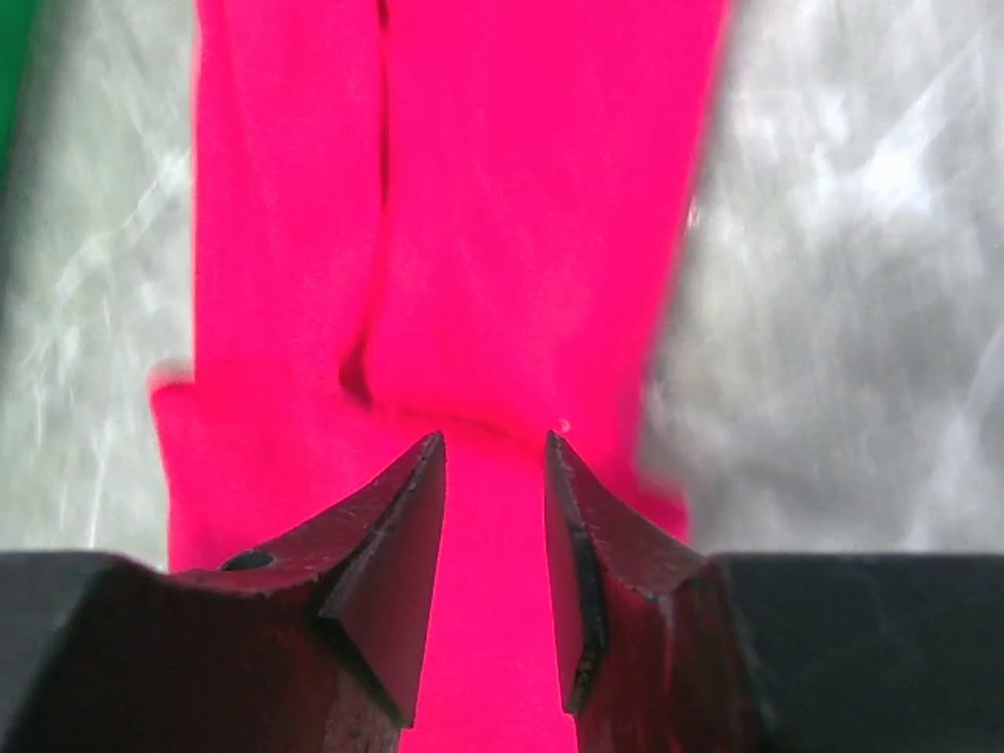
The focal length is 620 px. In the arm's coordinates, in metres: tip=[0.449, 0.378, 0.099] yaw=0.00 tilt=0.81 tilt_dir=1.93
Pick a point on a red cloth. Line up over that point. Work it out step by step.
Red cloth: at (441, 195)
Spot straight below the gripper: (575, 398)
Gap right in the image ≈ -0.048 m
Gap up in the image ≈ 0.072 m
Image right, in the arm's axes = (cos(yaw), sin(yaw)) = (cos(0.00), sin(0.00)) = (1.000, 0.000)
Image up, in the arm's axes = (-sin(yaw), cos(yaw)) = (0.000, 1.000)
Move = gap right × image right + gap up × image up = -0.048 × (1.000, 0.000) + 0.072 × (0.000, 1.000) = (-0.048, 0.072) m
New position = tip + move = (0.449, 0.378) + (-0.048, 0.072) = (0.401, 0.450) m
Length of the move = √((-0.048)² + 0.072²) = 0.087 m
Lined up before the move (within 0.02 m)? 0.087 ≥ 0.02, so no
